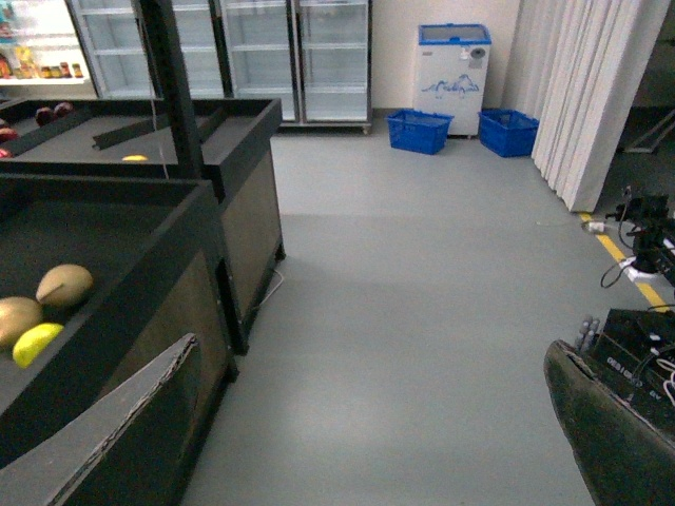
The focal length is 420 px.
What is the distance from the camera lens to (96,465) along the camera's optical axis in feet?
0.209

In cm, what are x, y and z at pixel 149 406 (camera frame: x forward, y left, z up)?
(7.6, 3.4, -2.7)

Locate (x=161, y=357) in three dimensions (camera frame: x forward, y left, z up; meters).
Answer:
(0.088, 0.037, -0.021)

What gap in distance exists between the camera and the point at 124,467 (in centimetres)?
7.1

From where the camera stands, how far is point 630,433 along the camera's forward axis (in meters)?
0.074

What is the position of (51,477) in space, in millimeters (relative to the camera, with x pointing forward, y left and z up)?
(59, 41, -31)

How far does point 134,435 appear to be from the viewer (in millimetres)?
73

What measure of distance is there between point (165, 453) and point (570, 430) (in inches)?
3.34

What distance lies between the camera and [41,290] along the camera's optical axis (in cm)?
73.5

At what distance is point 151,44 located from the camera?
887 millimetres

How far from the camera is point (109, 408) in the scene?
0.073m

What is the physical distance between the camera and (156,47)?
0.891 metres

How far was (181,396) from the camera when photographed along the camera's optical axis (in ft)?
0.290
